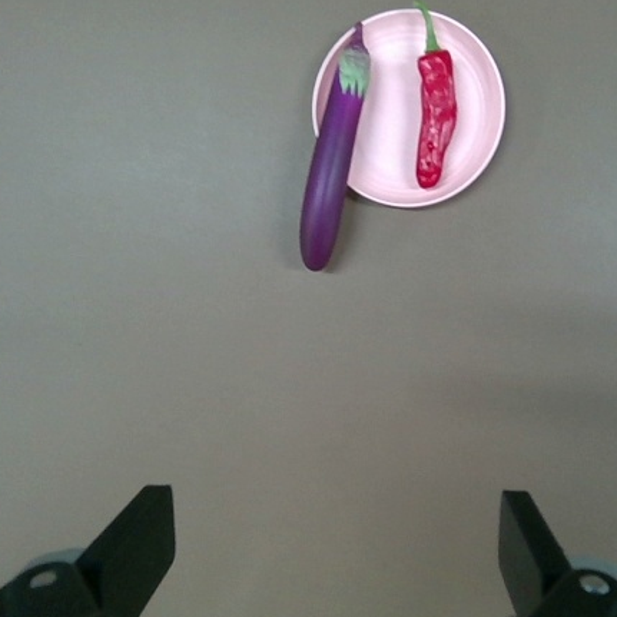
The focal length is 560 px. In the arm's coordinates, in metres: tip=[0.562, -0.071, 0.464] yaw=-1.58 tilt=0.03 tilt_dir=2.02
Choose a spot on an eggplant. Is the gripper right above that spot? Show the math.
Eggplant: at (331, 162)
Going straight down, the gripper lands at: (374, 325)
Offset right in the image ≈ -0.037 m
Offset up in the image ≈ 0.172 m
Image right, in the arm's axes = (cos(yaw), sin(yaw)) = (cos(-1.58), sin(-1.58)) = (-0.009, -1.000)
Image up, in the arm's axes = (-sin(yaw), cos(yaw)) = (1.000, -0.009)
Move = offset right * image right + offset up * image up = -0.037 * (-0.009, -1.000) + 0.172 * (1.000, -0.009) = (0.172, 0.035) m
New position = tip + move = (0.562, -0.071) + (0.172, 0.035) = (0.734, -0.036) m
Distance to move = sqrt(0.172^2 + 0.035^2) = 0.176 m
Lined up (within 0.02 m)? 0.176 >= 0.02, so no
